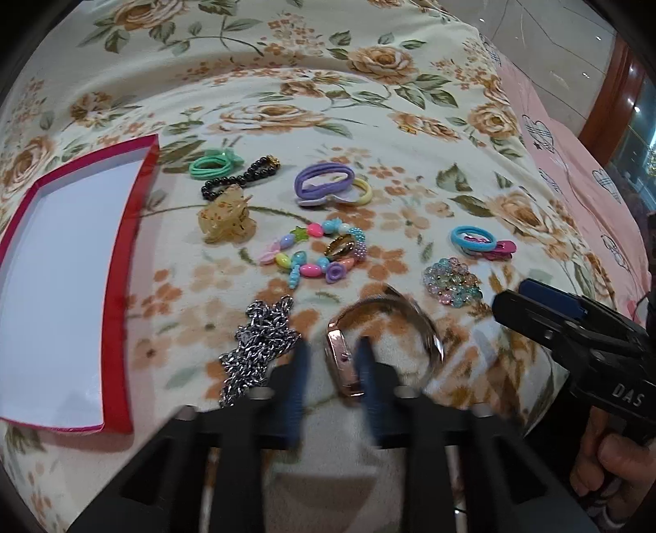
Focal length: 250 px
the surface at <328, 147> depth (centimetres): 25.4
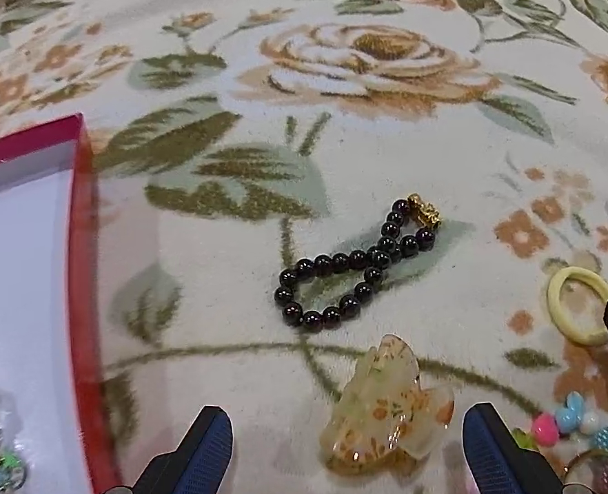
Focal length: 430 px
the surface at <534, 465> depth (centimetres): 7.3
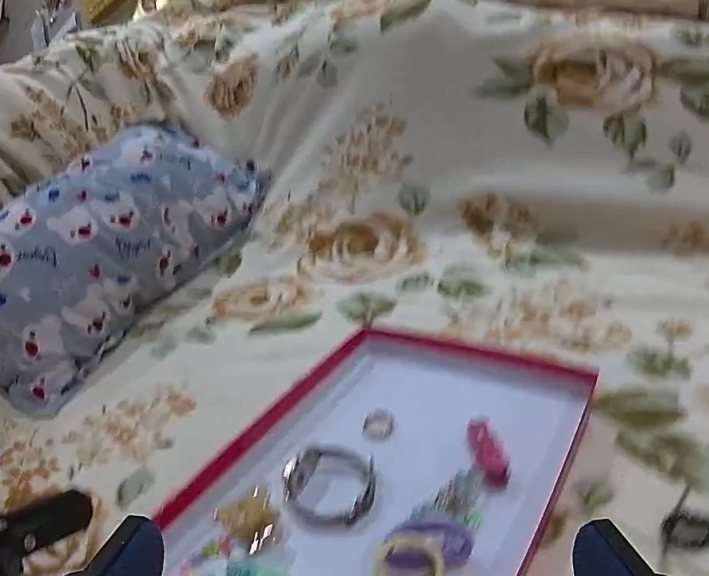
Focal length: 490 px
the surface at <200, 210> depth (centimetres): 75.9
